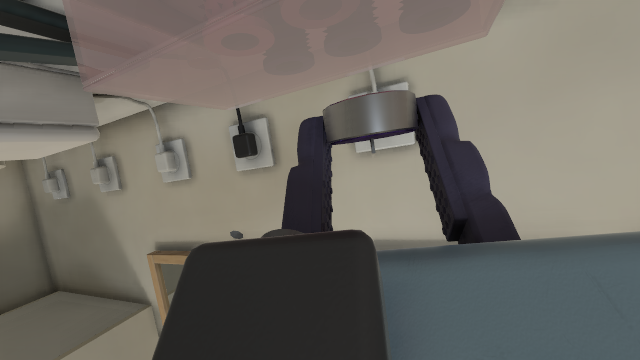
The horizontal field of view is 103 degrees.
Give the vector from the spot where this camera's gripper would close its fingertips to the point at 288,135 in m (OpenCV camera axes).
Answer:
(-0.057, -0.051, 0.317)

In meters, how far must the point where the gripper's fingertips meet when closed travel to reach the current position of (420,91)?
0.278

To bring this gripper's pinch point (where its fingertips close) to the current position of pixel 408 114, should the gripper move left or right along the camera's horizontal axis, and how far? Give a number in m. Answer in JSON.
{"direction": "right", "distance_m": 0.028}

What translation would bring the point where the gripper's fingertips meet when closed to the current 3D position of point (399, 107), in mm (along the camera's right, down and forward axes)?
(24, -2, -25)

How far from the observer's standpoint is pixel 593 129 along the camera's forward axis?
281 millimetres

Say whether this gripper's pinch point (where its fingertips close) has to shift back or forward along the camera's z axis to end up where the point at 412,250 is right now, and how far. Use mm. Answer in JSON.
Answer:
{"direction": "back", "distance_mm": 60}

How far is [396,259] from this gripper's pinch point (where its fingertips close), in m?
0.075

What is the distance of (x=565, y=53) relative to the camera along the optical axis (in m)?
0.281

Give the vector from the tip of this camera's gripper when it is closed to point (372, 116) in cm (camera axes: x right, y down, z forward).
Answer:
(1.4, 0.1, -2.7)

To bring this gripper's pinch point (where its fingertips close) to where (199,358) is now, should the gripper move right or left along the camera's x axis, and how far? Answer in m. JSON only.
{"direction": "left", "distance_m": 0.019}

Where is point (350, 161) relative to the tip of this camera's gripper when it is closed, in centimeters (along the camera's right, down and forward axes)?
(4.3, -0.5, 28.0)

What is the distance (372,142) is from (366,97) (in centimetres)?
2.4

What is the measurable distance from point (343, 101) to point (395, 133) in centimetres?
2.4

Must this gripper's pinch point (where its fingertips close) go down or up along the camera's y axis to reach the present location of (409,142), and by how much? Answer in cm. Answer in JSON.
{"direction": "up", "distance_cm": 2.7}

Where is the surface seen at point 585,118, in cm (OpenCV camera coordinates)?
(29.1, -6.7, 28.2)

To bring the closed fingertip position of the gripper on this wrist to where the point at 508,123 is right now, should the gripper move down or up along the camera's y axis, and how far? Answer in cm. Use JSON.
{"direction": "up", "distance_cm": 4.5}

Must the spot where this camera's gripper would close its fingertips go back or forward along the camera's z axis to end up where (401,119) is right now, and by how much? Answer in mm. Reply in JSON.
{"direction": "back", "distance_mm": 25}

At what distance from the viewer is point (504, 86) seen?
306 millimetres

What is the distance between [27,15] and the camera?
205 millimetres

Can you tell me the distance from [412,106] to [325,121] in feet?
0.110
